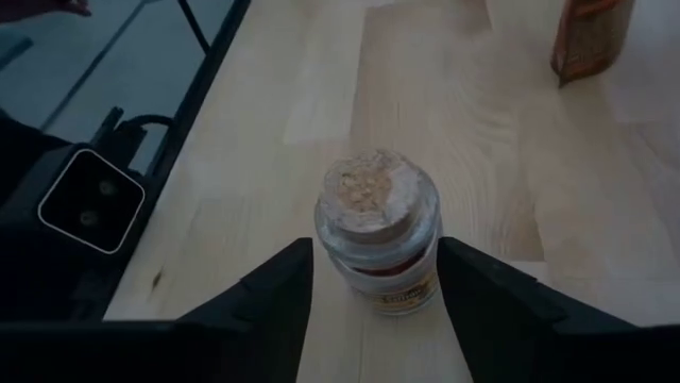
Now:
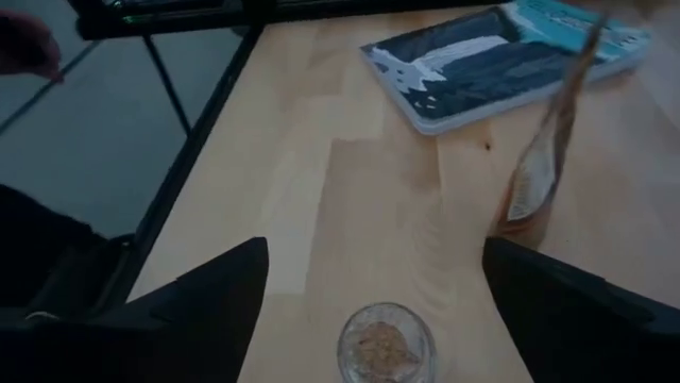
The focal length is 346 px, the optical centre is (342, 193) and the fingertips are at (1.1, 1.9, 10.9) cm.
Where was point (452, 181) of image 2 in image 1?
[503, 18]
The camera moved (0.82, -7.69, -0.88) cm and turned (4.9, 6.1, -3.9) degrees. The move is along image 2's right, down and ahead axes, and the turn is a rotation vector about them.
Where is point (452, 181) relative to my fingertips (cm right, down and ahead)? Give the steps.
In image 1: (503, 18)
Lens distortion: small
With the camera's turn undone = (503, 18) rotated by (-4.9, -6.1, 3.9) degrees = (465, 69)
Disparity in y = 69 − 181 = -112 px
Pixels from centre = 69 − 193 = -124 px
Depth = (focal length × move down − pixels from centre × move ahead) ÷ disparity = (346 × (-7.69) − (-124) × (-0.88)) ÷ (-112) = (-2660.74 − 109.12) ÷ (-112) = -2769.86 ÷ (-112) = 24.7 cm
Right of the camera = (x − centre x) × depth ÷ focal length = (452 − 342) × 24.7 ÷ 346 = 7.9 cm
Down from the camera = (y − centre y) × depth ÷ focal length = (181 − 193) × 24.7 ÷ 346 = -0.9 cm
From the fingertips = (right, down, depth) − fingertips = (7.9, -0.9, 24.7) − (1.1, 1.9, 10.9) = (6.8, -2.8, 13.8) cm
Between the fingers? no
